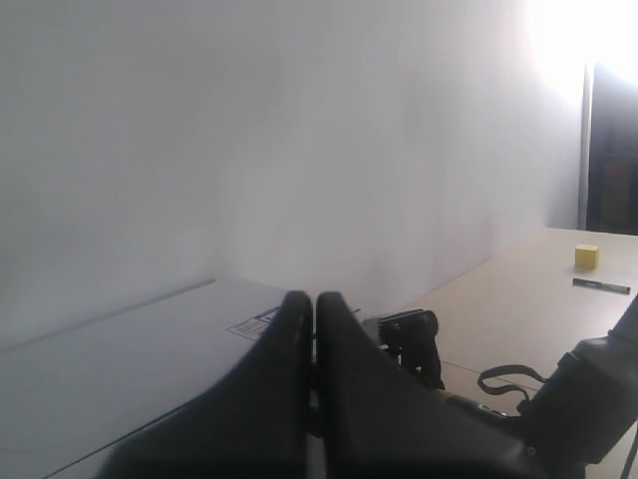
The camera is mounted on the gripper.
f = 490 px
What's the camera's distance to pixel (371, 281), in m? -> Roughly 1.207 m.
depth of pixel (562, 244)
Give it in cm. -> 187.8 cm or so.
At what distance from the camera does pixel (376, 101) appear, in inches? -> Somewhere near 44.5 in.
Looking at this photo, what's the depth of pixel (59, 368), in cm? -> 55.4 cm.
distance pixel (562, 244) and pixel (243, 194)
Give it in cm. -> approx 147.0 cm
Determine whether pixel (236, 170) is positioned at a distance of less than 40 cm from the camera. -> no
